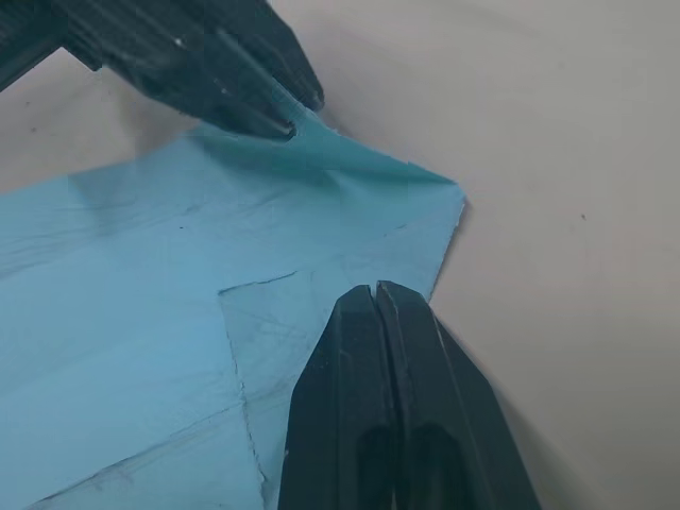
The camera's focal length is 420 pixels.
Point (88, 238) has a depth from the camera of 12 centimeters.
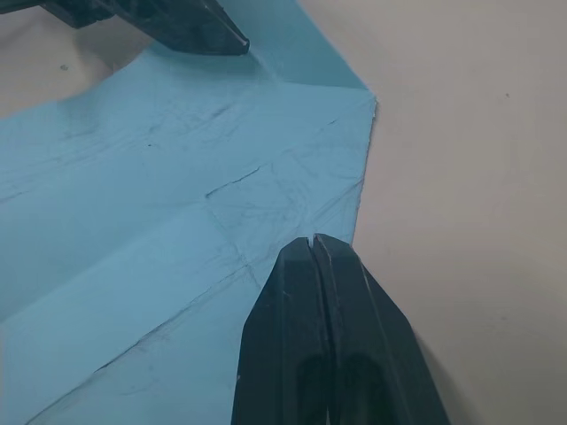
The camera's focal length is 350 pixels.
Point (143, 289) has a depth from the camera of 10 centimeters.
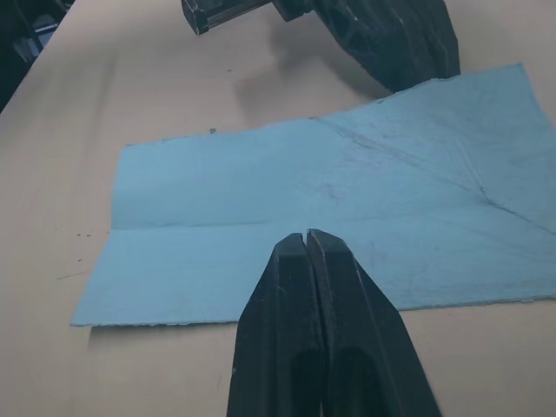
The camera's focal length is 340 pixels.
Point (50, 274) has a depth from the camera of 12 centimeters.
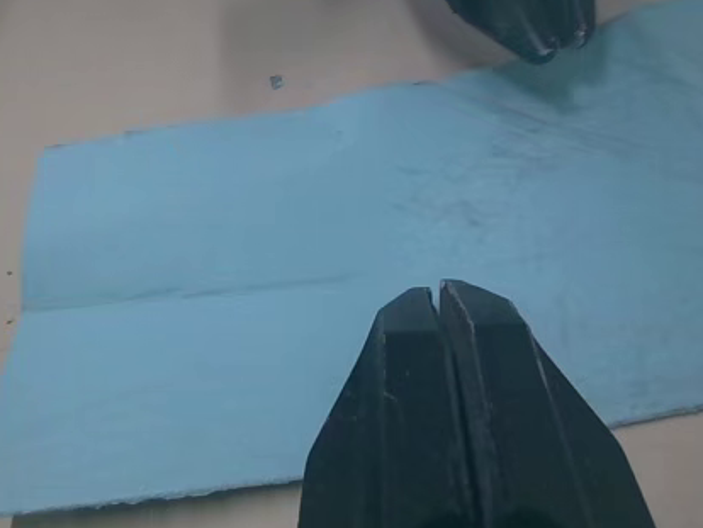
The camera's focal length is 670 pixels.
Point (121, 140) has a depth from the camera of 15 centimeters.
